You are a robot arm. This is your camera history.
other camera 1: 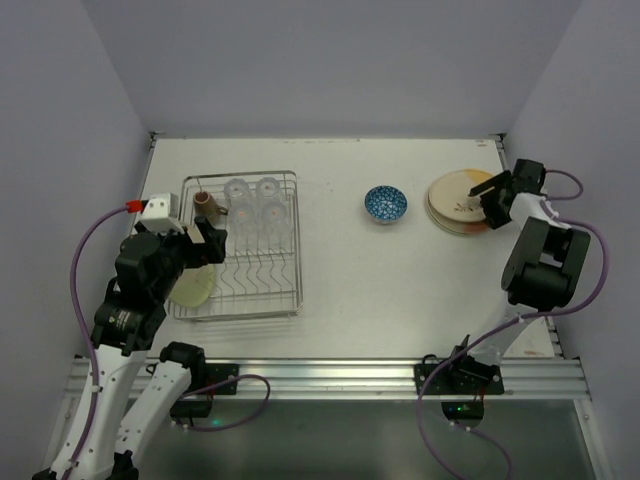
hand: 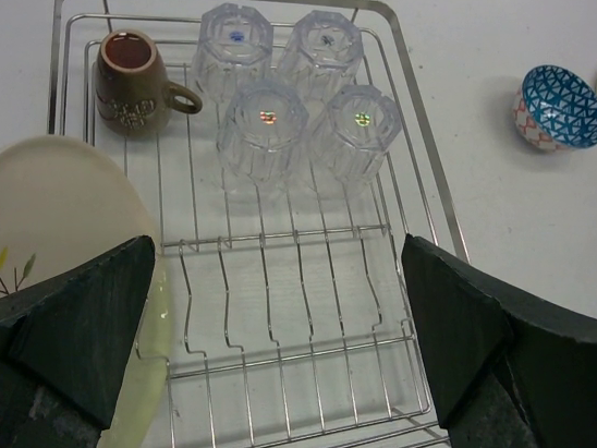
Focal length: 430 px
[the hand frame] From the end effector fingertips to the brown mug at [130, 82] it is 25 centimeters.
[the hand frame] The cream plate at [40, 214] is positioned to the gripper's left.
